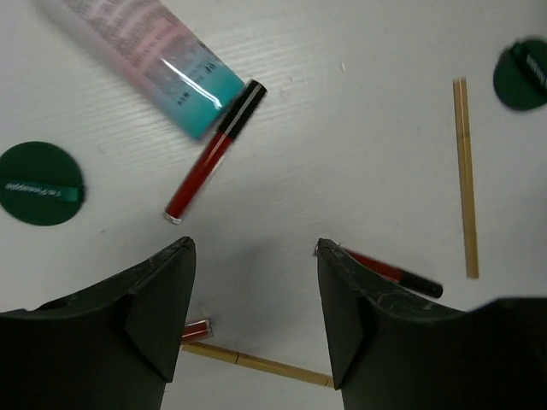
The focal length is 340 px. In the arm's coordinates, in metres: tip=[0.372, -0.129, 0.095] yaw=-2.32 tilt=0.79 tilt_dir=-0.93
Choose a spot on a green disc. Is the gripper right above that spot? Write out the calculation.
Green disc: at (43, 191)
Spot straight below the gripper: (238, 218)
Gap right in the picture ≈ -0.119 m
Gap up in the picture ≈ 0.021 m
Picture right, in the arm's axes = (cos(yaw), sin(yaw)) = (cos(-2.32), sin(-2.32)) = (-0.681, -0.732)
Picture up, in the arm's axes = (-sin(yaw), cos(yaw)) = (0.732, -0.681)
Move = gap right * picture right + gap up * picture up = -0.119 * (-0.681, -0.732) + 0.021 * (0.732, -0.681) = (0.096, 0.073) m
New position = tip + move = (0.372, -0.129) + (0.096, 0.073) = (0.468, -0.056) m
Distance to move = sqrt(0.096^2 + 0.073^2) = 0.121 m
Lined up (within 0.02 m)? 0.121 >= 0.02, so no
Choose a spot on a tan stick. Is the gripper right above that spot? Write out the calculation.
Tan stick: at (460, 84)
Spot straight below the gripper: (238, 218)
Gap right in the picture ≈ 0.160 m
Gap up in the picture ≈ 0.094 m
Picture right, in the arm's axes = (cos(yaw), sin(yaw)) = (cos(-2.32), sin(-2.32)) = (-0.681, -0.732)
Picture up, in the arm's axes = (-sin(yaw), cos(yaw)) = (0.732, -0.681)
Move = gap right * picture right + gap up * picture up = 0.160 * (-0.681, -0.732) + 0.094 * (0.732, -0.681) = (-0.040, -0.181) m
New position = tip + move = (0.372, -0.129) + (-0.040, -0.181) = (0.332, -0.310) m
Distance to move = sqrt((-0.040)^2 + (-0.181)^2) = 0.185 m
Lined up (within 0.02 m)? 0.185 >= 0.02, so no
